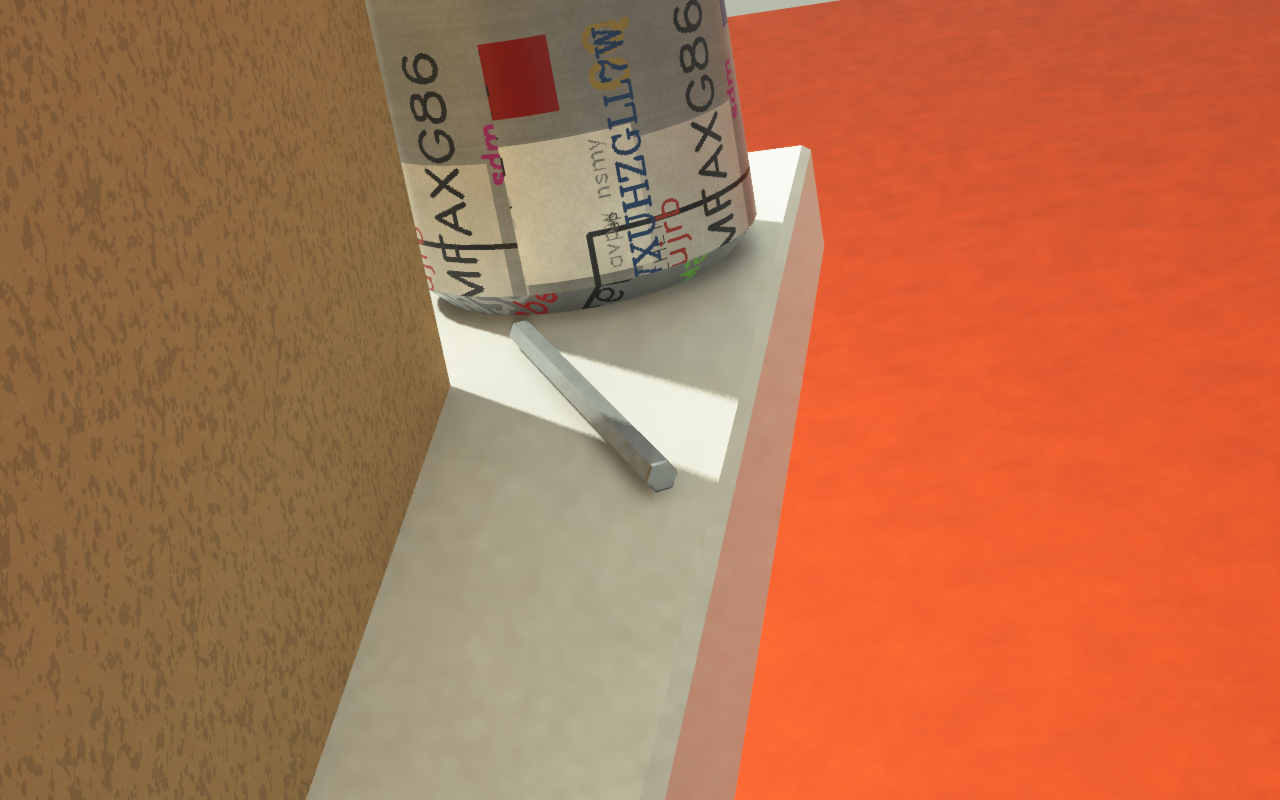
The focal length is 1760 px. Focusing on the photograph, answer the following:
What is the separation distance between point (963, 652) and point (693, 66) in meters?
1.15

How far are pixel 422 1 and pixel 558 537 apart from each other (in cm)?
12.6

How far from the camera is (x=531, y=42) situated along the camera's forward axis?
32.8cm

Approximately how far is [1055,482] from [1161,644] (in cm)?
32.7

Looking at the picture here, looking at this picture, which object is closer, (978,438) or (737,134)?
(737,134)

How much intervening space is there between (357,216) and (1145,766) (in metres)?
1.09

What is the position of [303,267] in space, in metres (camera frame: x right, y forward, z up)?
(-0.044, 0.232, 0.017)

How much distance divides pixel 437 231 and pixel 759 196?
9.2cm

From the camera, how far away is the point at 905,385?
2.00 m

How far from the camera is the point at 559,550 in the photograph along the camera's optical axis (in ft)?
0.81

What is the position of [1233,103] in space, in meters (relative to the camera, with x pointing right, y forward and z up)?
(0.987, 2.930, 0.493)

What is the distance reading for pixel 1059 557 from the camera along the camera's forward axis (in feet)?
5.09

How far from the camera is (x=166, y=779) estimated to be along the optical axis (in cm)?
15.8

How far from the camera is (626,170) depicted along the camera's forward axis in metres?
0.34

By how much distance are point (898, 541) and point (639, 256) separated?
132.1 cm

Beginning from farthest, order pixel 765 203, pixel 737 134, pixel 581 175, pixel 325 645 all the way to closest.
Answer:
pixel 765 203
pixel 737 134
pixel 581 175
pixel 325 645

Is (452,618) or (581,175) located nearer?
(452,618)

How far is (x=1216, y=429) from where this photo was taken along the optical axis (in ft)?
5.72

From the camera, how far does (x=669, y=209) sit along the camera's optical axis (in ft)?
1.13

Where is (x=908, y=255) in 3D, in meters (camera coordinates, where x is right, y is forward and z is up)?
(0.374, 2.453, 0.201)

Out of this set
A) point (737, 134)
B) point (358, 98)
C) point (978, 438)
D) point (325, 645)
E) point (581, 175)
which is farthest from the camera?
point (978, 438)

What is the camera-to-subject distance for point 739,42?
430.0 cm
